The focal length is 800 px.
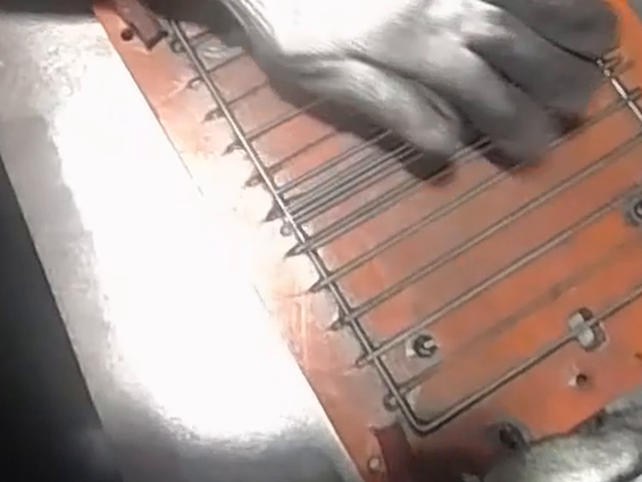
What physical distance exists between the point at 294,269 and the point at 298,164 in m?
0.053

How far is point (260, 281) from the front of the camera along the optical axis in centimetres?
39.2

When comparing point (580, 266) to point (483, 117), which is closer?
point (483, 117)

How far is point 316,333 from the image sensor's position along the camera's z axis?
0.389 meters

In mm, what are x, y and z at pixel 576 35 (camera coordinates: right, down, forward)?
(118, -95, 367)

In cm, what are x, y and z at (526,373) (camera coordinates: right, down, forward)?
(9.6, 6.0, 39.4)

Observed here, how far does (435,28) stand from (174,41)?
143mm

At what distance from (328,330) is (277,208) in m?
0.063

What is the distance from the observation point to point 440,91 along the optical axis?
0.347 m

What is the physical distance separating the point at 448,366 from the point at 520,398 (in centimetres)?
3.6

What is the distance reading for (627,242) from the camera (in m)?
0.407

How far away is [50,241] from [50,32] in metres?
0.113

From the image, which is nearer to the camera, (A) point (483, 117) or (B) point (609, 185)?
(A) point (483, 117)

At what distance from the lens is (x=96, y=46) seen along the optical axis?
413 millimetres

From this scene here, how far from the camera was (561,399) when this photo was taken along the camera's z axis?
15.48 inches

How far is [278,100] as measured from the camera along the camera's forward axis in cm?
40.3

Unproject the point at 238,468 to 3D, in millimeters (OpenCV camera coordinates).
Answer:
(-40, 106, 392)

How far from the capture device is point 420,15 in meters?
0.334

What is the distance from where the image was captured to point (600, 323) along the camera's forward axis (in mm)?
400

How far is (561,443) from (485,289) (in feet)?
0.254
